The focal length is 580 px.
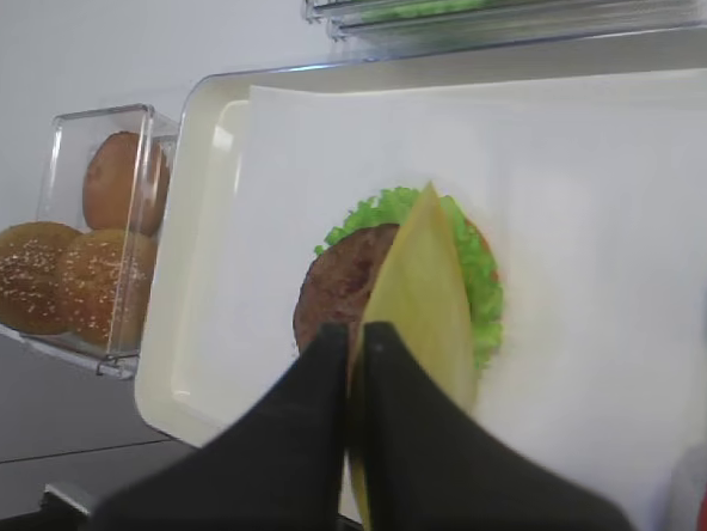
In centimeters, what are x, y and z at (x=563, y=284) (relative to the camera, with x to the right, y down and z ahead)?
(10.1, 0.9, 28.0)

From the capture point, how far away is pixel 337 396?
0.09m

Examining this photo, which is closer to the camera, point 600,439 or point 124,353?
point 600,439

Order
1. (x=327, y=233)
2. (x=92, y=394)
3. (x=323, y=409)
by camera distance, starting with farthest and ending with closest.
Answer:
(x=92, y=394) > (x=327, y=233) > (x=323, y=409)

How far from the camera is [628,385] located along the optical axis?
0.26 metres

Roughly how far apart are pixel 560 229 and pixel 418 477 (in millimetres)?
244

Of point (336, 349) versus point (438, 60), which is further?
point (438, 60)

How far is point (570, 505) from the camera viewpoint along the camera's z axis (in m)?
0.06

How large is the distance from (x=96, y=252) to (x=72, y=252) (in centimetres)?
2.1

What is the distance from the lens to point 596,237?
274 millimetres

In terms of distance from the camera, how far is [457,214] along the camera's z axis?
29.5 cm

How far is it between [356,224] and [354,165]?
5.3 cm

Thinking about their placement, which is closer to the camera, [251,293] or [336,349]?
[336,349]

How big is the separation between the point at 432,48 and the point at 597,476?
0.742 feet

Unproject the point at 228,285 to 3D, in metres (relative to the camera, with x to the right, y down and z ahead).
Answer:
(-0.089, 0.014, 0.418)

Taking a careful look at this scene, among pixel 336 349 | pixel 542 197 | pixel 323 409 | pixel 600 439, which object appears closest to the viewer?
pixel 323 409

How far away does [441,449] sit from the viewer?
71 millimetres

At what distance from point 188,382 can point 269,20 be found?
0.27m

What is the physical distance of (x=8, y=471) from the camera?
1116 mm

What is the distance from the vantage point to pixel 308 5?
309mm

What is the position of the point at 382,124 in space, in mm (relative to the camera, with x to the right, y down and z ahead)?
(18, -86, 354)

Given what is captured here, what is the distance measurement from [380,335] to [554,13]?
22.0 cm

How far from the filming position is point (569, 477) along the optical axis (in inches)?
10.59
